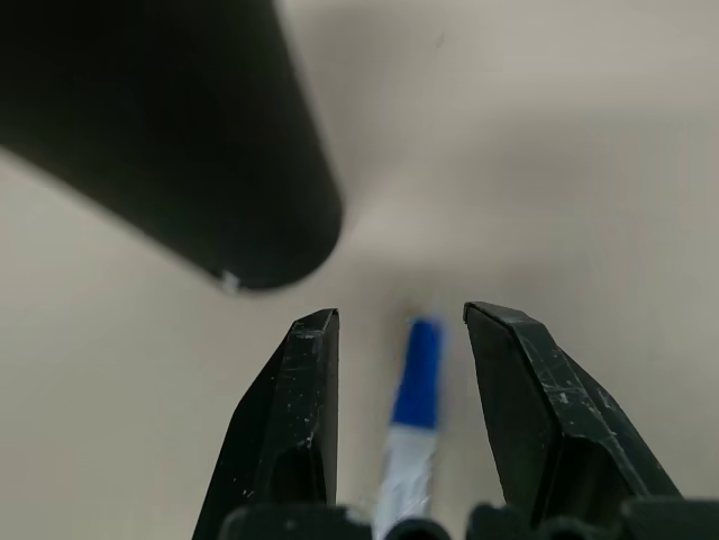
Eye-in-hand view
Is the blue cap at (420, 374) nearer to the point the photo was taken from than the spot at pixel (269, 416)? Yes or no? No
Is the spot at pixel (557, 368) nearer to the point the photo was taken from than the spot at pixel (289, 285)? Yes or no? Yes
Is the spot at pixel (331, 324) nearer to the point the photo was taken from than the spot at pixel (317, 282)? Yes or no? Yes
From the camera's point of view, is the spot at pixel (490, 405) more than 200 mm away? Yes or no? No
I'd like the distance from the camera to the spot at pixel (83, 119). 76 mm
